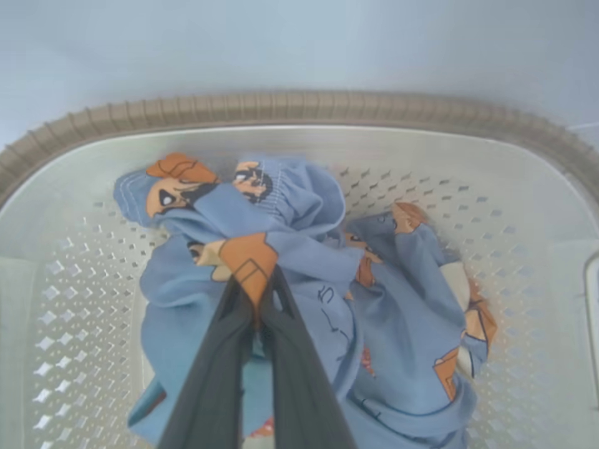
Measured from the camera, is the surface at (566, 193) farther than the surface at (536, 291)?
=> No.
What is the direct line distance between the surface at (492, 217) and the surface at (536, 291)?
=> 50 mm.
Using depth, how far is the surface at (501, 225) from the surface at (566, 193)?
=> 41 mm.
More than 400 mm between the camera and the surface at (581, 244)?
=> No.
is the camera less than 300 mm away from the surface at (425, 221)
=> Yes.
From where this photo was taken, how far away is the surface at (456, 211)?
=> 191 mm.
